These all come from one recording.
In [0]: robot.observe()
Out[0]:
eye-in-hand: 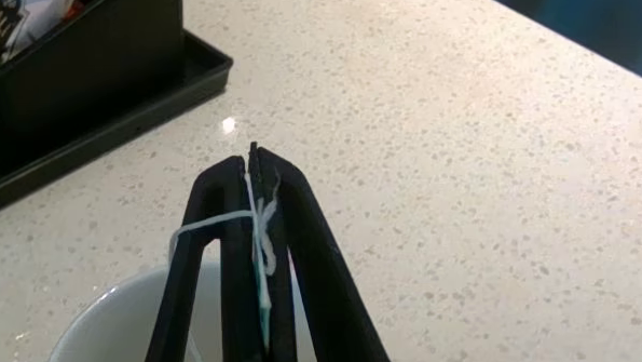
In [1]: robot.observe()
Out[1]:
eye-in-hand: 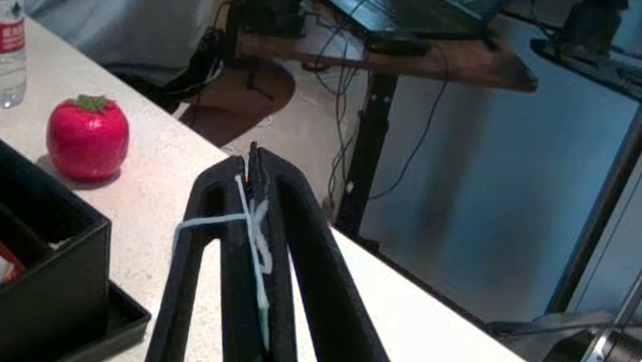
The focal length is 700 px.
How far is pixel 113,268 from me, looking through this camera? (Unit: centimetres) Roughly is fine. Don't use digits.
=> fifty-one centimetres
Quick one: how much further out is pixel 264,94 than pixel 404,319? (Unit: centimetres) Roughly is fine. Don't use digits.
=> ninety-four centimetres
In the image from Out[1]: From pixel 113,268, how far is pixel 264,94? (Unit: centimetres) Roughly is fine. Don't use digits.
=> ninety-nine centimetres
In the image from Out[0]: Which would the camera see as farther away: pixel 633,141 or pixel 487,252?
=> pixel 633,141
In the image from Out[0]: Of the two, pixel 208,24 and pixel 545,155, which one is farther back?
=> pixel 208,24
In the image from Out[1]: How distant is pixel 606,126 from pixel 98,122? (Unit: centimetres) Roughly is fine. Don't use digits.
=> one hundred nineteen centimetres
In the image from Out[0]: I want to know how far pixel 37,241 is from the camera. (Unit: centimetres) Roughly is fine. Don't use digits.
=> thirty-two centimetres
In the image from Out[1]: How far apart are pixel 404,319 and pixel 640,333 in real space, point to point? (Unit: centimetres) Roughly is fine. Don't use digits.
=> seventy-four centimetres
